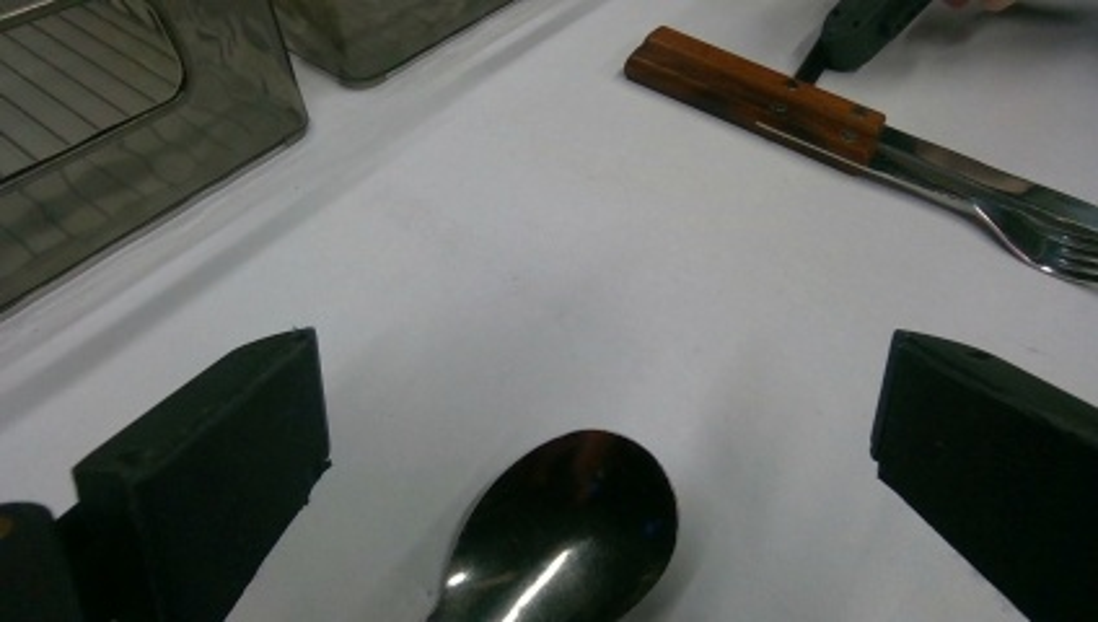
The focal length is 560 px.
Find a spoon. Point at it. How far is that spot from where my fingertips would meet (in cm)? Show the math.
Where the fingertips would meet: pixel (597, 348), depth: about 11.4 cm
Spoon: pixel (565, 540), depth: about 11.1 cm
Ahead = object depth - fingertip depth = 11.1 - 11.4 = -0.3 cm
Right of the fingertips: about -0.6 cm
Down from the fingertips: about 3.8 cm
Total distance = sqrt(ahead^2 + right^2 + down^2) = sqrt((-0.3)^2 + (-0.6)^2 + 3.8^2) = 3.9 cm
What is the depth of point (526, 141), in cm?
20.3
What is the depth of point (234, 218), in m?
0.174
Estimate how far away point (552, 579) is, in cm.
10.8
